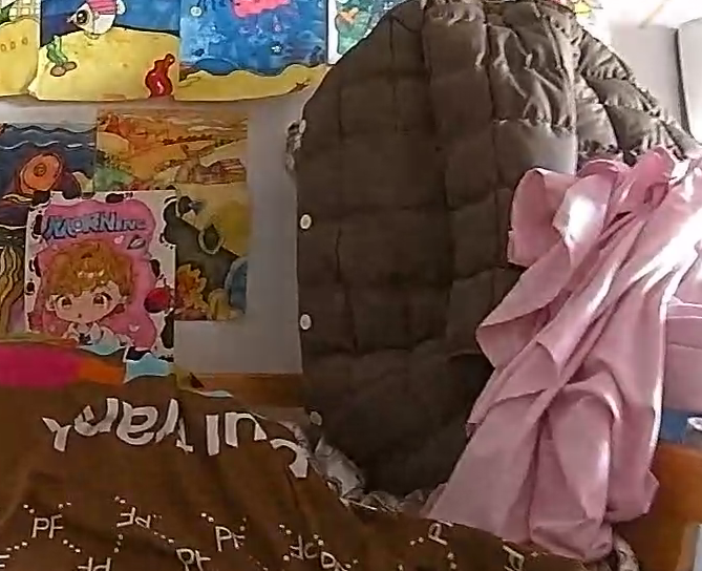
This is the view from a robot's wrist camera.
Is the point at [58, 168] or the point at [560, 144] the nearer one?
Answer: The point at [560, 144]
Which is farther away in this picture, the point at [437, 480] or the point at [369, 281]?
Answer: The point at [369, 281]
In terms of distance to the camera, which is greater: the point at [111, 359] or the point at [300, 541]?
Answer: The point at [111, 359]
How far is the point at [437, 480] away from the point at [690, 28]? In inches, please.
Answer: 52.8 inches
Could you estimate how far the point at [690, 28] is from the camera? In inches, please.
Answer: 64.7 inches
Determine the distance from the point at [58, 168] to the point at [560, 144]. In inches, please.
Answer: 32.7 inches
